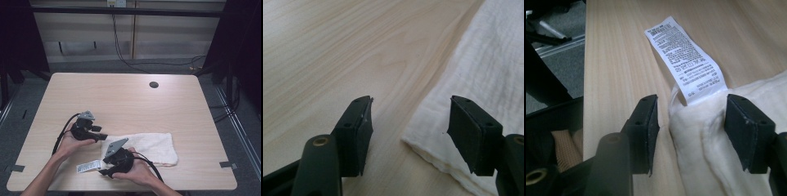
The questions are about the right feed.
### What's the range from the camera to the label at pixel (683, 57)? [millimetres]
About 141 millimetres.

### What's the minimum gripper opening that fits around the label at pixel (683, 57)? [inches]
It measures about 1.2 inches.

